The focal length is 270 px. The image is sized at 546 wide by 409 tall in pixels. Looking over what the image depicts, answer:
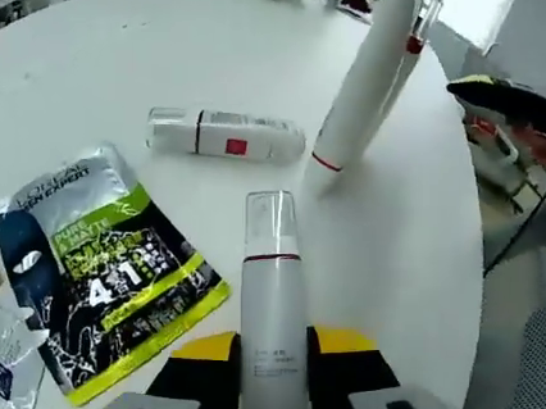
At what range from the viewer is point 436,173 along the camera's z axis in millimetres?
290

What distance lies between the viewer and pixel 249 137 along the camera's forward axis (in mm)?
198

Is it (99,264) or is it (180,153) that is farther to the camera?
(180,153)

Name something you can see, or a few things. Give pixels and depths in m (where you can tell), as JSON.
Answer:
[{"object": "blue-green sachet pack", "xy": [100, 269], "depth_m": 0.131}, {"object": "clear sachet", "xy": [4, 360]}, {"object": "round white table", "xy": [74, 66], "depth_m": 0.253}, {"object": "white bottle", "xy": [271, 309], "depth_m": 0.105}, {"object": "white tube", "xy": [367, 66], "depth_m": 0.126}, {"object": "red label", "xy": [237, 148], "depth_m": 0.202}]

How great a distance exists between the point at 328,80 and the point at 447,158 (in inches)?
8.14

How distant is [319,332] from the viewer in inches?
3.95

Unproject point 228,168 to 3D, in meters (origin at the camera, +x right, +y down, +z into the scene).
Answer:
(-0.034, -0.028, 0.207)

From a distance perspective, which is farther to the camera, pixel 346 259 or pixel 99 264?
pixel 346 259

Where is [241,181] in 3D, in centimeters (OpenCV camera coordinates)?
(-2.4, -1.7, 20.2)

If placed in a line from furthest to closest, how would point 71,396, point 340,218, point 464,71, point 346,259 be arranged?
point 464,71
point 340,218
point 346,259
point 71,396

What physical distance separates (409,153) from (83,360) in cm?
36.2

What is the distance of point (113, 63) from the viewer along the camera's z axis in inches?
10.60

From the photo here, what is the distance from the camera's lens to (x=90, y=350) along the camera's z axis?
104 millimetres

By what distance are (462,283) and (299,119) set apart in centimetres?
23.1

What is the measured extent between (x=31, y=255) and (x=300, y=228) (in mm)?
187

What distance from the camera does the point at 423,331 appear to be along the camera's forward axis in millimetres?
164

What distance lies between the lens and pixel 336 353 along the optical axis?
0.082 m

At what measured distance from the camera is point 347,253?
189mm
